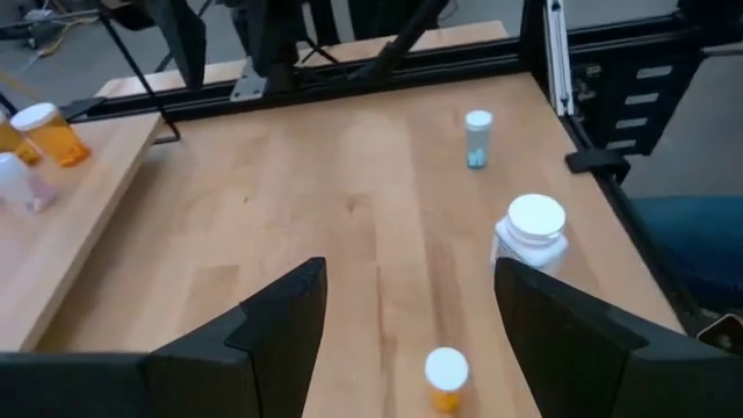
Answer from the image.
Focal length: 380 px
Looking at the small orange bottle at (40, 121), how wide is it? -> Around 0.042m across.
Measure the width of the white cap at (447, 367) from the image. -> Something like 0.026m.
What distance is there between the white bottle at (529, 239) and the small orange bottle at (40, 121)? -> About 0.520m, straight-line.
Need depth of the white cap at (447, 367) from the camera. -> Roughly 0.228m.
